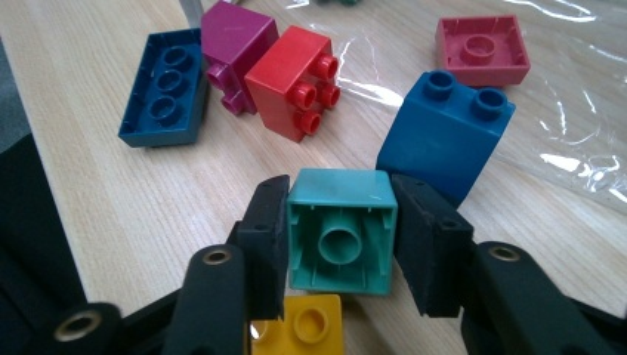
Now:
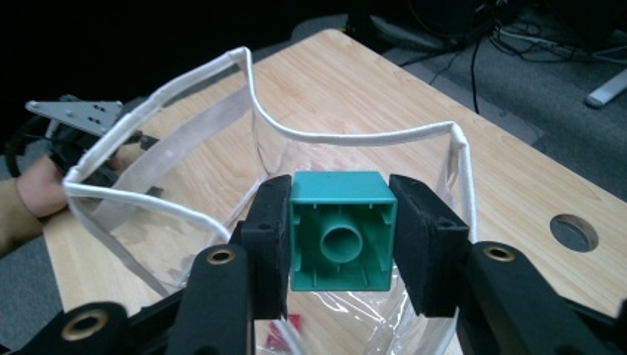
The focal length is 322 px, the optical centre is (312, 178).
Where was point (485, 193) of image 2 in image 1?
out of view
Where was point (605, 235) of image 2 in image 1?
out of view
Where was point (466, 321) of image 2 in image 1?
on the gripper
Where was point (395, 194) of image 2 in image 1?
on the gripper
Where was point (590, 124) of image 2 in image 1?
out of view
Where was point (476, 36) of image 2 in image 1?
out of view
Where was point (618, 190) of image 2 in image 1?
out of view
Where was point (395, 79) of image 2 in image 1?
out of view
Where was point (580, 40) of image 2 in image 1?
out of view
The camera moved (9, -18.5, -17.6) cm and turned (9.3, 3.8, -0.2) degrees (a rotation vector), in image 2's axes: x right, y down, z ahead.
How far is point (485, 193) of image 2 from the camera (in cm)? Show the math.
Same point in image 1: out of view, so can't triangulate
Estimated depth ≈ 41.2 cm
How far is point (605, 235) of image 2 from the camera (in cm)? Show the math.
Same point in image 1: out of view, so can't triangulate
Estimated depth ≈ 36.8 cm
